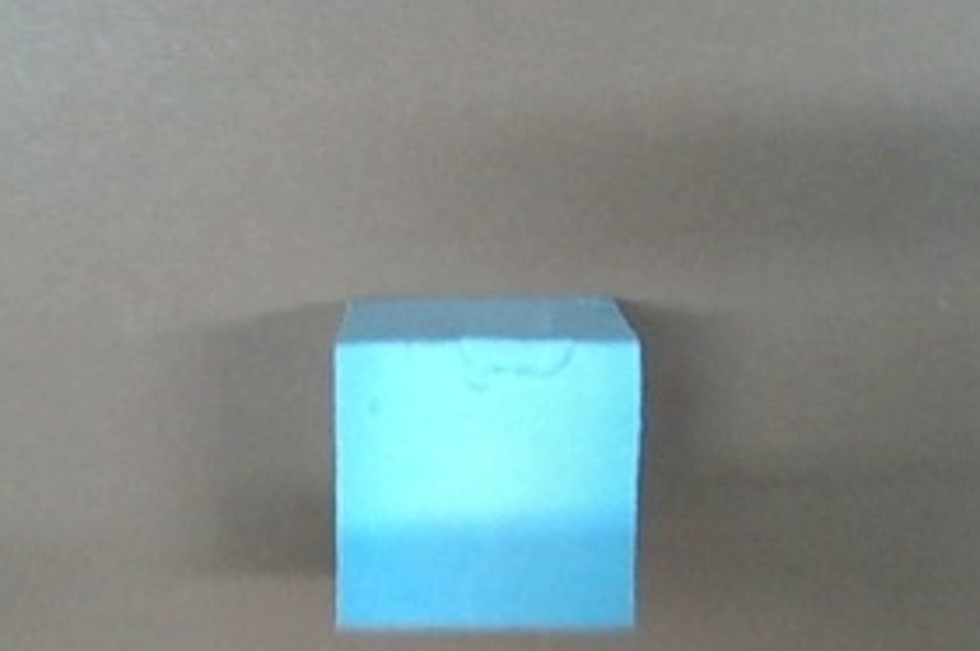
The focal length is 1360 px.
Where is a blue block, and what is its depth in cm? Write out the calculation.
Pixel: (488, 467)
Opposite edges: (334, 465), (642, 465)
Span in pixels = 642 - 334 = 308 px
Physical span ≈ 5.9 cm
Depth = focal length × physical span / span in pixels = 1360 × 5.9 / 308 = 26.1 cm
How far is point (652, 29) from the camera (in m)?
0.303
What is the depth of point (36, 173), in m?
0.309
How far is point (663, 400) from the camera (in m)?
0.319
